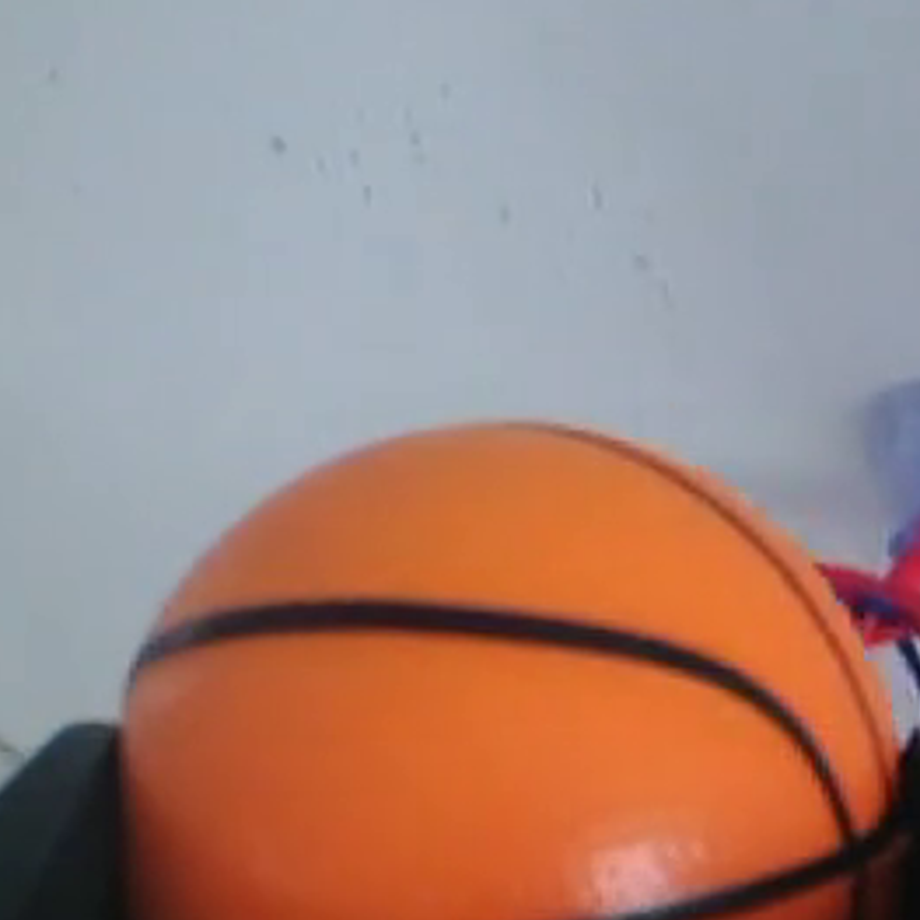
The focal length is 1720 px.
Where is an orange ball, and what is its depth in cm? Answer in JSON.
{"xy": [515, 746], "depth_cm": 9.8}
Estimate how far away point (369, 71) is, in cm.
30.9
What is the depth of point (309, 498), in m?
0.115
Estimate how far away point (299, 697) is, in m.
0.102
